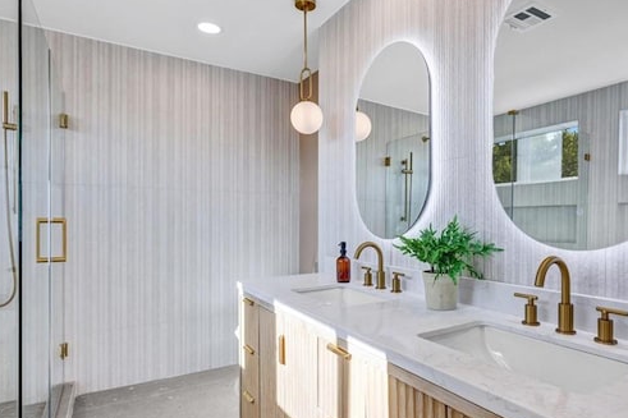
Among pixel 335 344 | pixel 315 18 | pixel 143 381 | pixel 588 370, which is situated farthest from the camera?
pixel 143 381

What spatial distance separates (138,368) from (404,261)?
2320 millimetres

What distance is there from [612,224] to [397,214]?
3.25 feet

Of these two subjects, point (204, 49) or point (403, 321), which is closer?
point (403, 321)

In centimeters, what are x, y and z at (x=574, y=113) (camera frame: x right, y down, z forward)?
(84, -31, 113)

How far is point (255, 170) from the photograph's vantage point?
3.44 meters

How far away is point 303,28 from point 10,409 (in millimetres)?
2616

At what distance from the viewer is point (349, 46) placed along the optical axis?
2.30 metres

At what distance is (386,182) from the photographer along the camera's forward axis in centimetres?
196

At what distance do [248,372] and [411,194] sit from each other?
1.23 metres

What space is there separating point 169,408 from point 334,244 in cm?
156

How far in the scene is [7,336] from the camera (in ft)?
5.66

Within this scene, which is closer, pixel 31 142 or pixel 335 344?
pixel 335 344

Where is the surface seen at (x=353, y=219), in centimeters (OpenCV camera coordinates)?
(25, 6, 221)

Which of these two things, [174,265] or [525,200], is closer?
[525,200]

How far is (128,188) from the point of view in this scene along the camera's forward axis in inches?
117

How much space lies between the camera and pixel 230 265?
10.8ft

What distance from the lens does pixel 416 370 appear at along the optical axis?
0.85 meters

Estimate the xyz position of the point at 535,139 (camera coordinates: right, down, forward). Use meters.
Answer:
(0.78, -0.24, 1.24)

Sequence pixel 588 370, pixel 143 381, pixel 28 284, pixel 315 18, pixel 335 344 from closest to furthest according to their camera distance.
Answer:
pixel 588 370, pixel 335 344, pixel 28 284, pixel 315 18, pixel 143 381

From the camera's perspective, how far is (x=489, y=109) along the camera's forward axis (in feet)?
4.58

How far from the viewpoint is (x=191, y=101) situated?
126 inches

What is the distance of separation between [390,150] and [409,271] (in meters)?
0.66
